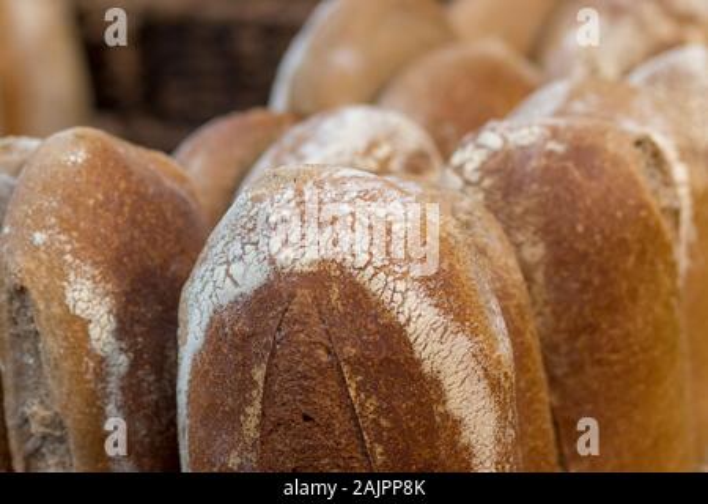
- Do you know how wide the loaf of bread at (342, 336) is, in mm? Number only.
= 126
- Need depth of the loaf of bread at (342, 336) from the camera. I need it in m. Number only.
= 0.621
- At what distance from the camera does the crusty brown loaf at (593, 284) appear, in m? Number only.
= 0.717
